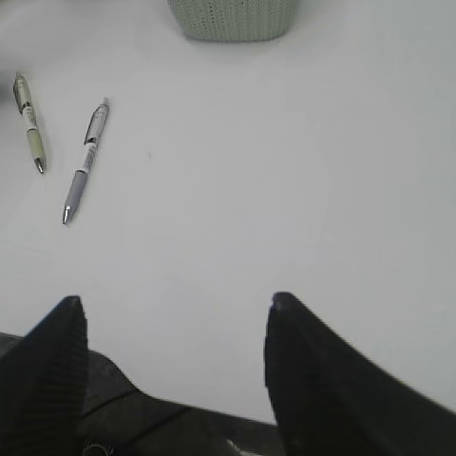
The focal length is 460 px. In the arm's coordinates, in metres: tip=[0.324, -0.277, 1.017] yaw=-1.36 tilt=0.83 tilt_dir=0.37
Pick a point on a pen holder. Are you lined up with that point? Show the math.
Pen holder: pixel (206, 19)
Spot straight below the gripper: (225, 370)
Offset right in the picture ≈ -0.001 m
Offset up in the picture ≈ 0.342 m
Picture right, in the arm's axes = (cos(yaw), sin(yaw)) = (cos(-1.36), sin(-1.36)) = (0.209, -0.978)
Picture up, in the arm's axes = (-sin(yaw), cos(yaw)) = (0.978, 0.209)
Move = offset right × picture right + offset up × picture up = -0.001 × (0.209, -0.978) + 0.342 × (0.978, 0.209) = (0.334, 0.072) m
Goal = tip + move = (0.324, -0.277) + (0.334, 0.072) = (0.658, -0.205) m
Distance to move = √(0.334² + 0.072²) = 0.342 m
Lined up (within 0.02 m)? 0.342 ≥ 0.02, so no
